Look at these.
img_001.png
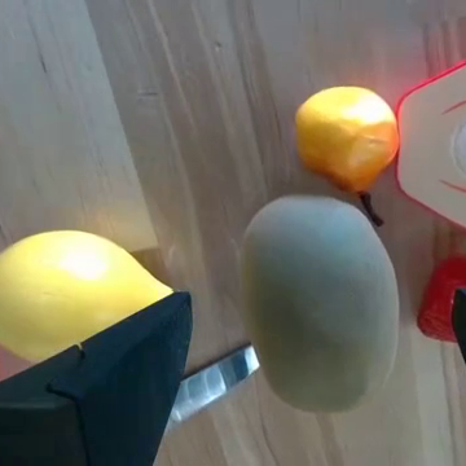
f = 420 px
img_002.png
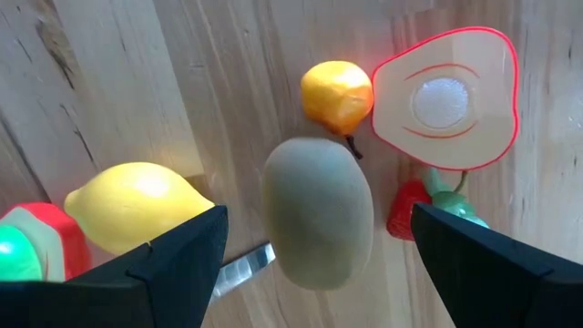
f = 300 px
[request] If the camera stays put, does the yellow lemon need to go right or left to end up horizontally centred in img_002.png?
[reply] right
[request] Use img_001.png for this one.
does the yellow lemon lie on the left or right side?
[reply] left
